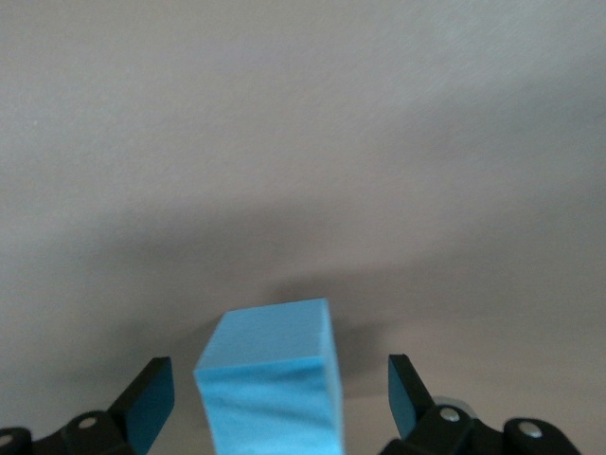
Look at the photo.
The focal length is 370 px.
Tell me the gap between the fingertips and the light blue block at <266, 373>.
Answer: 0.021 meters in a straight line.
